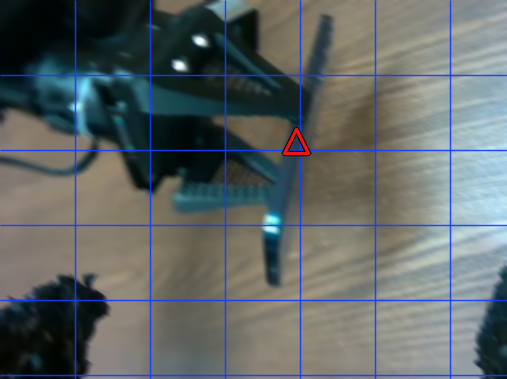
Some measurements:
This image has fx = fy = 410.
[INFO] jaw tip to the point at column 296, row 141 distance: 0.114m.
